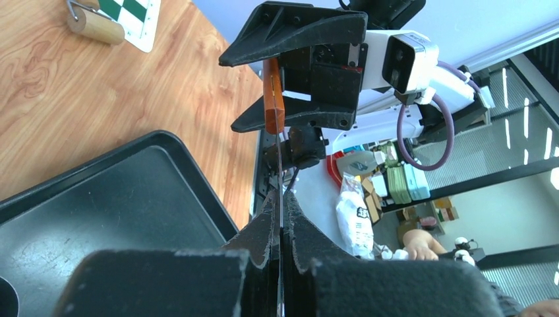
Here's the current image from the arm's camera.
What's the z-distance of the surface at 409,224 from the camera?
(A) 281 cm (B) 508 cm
B
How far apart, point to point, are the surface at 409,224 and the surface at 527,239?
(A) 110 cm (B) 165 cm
B
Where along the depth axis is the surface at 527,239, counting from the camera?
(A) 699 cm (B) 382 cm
B
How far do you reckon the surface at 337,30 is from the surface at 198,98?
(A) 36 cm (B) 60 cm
A
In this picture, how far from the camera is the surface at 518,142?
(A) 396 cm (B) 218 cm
A
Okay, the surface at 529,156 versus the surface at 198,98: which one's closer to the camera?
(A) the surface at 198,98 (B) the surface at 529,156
A
